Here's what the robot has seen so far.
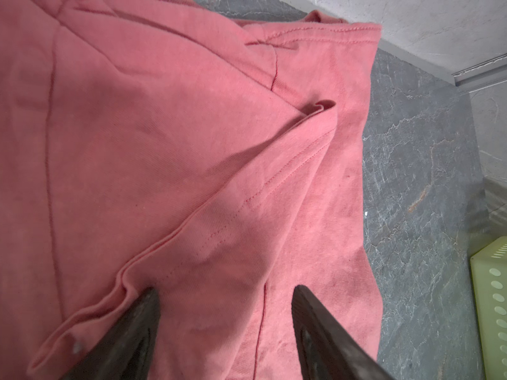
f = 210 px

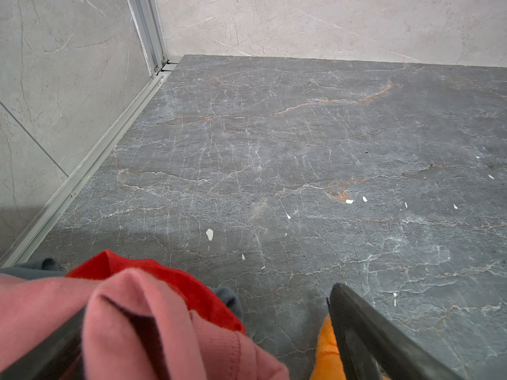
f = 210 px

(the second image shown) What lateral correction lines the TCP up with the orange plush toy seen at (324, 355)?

The lateral offset of the orange plush toy seen at (324, 355) from the gripper fingertips is 5.7 cm right.

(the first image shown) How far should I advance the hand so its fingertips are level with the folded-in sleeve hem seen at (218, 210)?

The remaining forward travel before the fingers are even with the folded-in sleeve hem seen at (218, 210) is 3.0 cm.

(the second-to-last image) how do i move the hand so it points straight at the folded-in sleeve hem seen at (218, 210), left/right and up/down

The end effector points straight at the folded-in sleeve hem seen at (218, 210) after shifting 0.3 cm left and 2.7 cm up.

